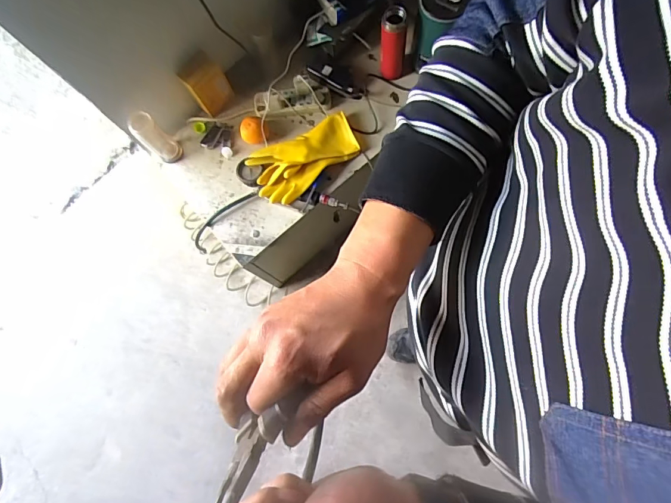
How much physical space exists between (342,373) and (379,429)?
98.9 cm

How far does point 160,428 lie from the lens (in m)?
1.21

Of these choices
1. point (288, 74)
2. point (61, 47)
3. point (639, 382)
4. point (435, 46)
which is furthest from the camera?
point (288, 74)

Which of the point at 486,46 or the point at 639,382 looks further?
the point at 486,46

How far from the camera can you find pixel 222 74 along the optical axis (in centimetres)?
91.8

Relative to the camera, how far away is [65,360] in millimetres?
1237

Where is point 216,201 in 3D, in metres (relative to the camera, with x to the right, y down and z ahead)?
(-0.278, -0.117, 0.982)

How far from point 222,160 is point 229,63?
0.21 metres

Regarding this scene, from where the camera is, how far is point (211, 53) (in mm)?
881

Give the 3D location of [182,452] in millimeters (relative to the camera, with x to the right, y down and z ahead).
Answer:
(-433, 566, 1193)

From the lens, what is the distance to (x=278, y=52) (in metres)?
0.90

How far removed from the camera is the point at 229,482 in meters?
0.25

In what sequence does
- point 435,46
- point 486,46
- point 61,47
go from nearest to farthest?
point 486,46 → point 435,46 → point 61,47

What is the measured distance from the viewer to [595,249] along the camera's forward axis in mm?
236

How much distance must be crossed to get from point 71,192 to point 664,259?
1.54 m

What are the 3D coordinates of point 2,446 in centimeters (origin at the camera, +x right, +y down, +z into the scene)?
(-94.9, 55.5, 120.2)

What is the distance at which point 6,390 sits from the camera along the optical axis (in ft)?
4.06

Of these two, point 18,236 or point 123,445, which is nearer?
point 123,445

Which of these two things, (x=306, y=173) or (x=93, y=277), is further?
(x=93, y=277)

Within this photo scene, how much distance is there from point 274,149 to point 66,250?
33.03 inches

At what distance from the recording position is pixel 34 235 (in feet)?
4.38

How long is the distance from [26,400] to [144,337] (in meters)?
0.38

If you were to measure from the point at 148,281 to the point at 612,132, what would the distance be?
1.29 meters
